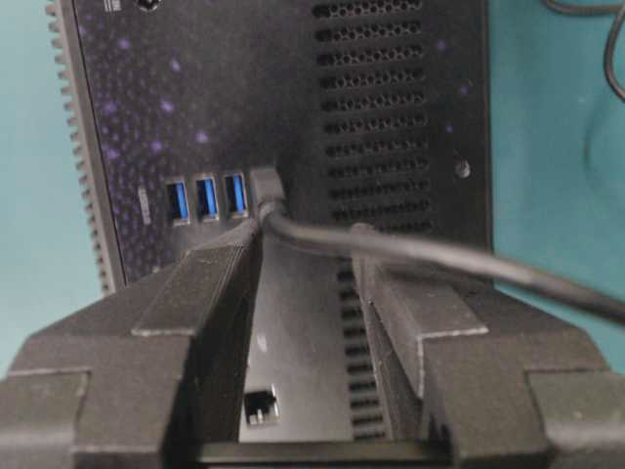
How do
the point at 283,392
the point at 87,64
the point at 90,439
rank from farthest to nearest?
the point at 283,392, the point at 87,64, the point at 90,439

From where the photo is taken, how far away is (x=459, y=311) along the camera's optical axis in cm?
9.8

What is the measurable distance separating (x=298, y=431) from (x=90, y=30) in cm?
13.5

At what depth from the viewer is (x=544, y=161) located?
1.263 ft

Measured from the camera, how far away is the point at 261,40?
0.170m

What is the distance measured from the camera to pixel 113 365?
3.25 inches

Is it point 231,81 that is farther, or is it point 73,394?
point 231,81

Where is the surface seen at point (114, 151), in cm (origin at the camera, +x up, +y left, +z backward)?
(2.5, 5.3, -17.4)

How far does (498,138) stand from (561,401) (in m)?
0.326

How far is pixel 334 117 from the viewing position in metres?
0.178

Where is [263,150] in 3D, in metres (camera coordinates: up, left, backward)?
(0.026, 0.013, -0.178)

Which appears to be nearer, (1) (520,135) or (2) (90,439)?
(2) (90,439)

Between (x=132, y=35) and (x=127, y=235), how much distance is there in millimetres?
55

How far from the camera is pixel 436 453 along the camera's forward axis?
0.075 metres

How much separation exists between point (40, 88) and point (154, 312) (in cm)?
28.7

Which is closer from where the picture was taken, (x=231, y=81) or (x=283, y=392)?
(x=231, y=81)

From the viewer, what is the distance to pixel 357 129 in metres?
0.180

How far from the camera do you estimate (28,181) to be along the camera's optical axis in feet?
1.174

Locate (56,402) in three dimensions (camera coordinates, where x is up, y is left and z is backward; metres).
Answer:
(-0.019, 0.031, -0.076)

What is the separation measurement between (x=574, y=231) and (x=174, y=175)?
30.0 cm

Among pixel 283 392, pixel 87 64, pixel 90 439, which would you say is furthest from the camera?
pixel 283 392

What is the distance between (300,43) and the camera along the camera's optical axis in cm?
17.1

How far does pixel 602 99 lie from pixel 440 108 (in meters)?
0.242
